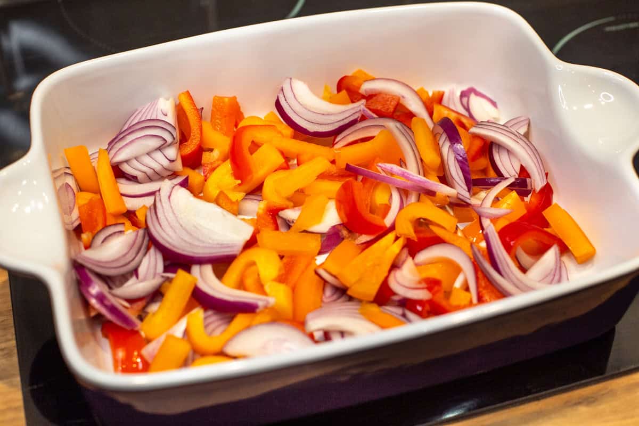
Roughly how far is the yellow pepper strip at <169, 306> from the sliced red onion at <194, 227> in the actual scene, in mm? approximately 50 millimeters
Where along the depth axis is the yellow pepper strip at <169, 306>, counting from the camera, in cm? approximately 51.5 centimeters
